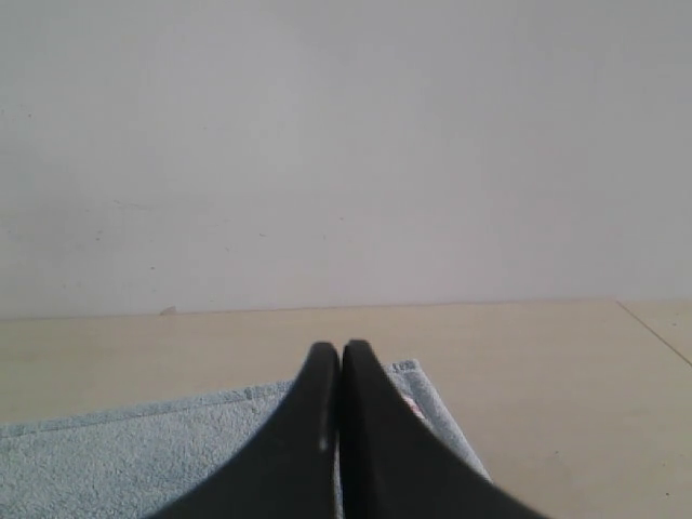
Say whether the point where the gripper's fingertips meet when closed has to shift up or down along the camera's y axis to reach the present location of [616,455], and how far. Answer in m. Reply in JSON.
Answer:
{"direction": "down", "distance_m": 0.142}

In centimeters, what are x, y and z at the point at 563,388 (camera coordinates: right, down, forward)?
(21.2, 14.6, 52.0)

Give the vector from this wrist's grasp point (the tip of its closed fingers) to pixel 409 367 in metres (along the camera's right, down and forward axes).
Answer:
(0.069, 0.104, 0.444)

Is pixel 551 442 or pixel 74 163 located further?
pixel 74 163

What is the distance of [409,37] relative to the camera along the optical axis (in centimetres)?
59.2

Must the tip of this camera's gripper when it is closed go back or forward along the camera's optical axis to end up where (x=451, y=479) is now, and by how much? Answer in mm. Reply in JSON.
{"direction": "back", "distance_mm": 53}

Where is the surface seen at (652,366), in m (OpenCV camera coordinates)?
(0.315, 0.131, 0.551)

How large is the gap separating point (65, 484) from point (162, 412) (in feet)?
0.332

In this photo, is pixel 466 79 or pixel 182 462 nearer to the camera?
pixel 182 462

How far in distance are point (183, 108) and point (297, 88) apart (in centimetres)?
13.8

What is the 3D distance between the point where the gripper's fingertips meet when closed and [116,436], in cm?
43.2

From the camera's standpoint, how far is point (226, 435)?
0.471 metres

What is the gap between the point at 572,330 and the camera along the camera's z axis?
0.631 meters

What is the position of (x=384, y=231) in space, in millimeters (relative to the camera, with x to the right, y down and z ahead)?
(51, -8, 679)

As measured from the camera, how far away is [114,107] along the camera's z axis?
2.073 feet

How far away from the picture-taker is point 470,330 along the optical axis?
2.094 ft

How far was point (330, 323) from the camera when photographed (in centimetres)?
66.9

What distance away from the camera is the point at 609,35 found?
588 mm

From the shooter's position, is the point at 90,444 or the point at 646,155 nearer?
the point at 90,444

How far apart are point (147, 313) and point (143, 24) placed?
0.363m

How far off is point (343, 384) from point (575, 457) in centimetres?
41.0

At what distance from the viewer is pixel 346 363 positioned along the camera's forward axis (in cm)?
10.5

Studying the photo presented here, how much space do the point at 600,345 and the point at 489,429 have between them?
0.210 m

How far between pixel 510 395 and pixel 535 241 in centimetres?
23.7

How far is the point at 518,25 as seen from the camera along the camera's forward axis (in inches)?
23.01
